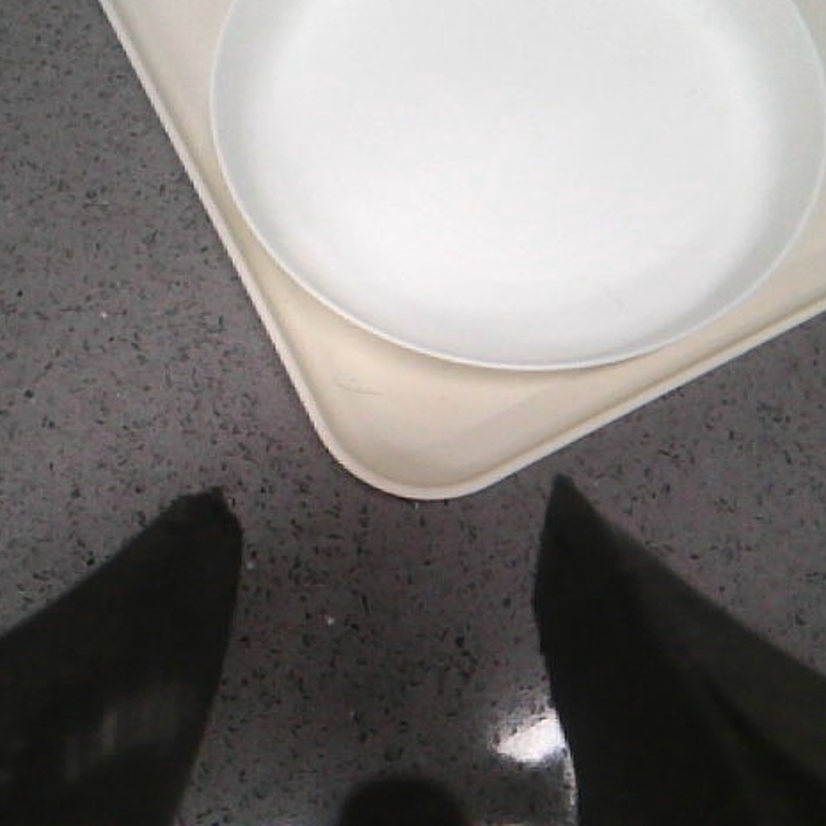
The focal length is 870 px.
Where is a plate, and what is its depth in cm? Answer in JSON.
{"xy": [526, 169], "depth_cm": 27.4}
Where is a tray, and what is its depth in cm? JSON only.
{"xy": [425, 427], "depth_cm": 24.5}
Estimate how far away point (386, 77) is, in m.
0.29
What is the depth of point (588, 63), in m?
0.29
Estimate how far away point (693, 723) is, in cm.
7.7
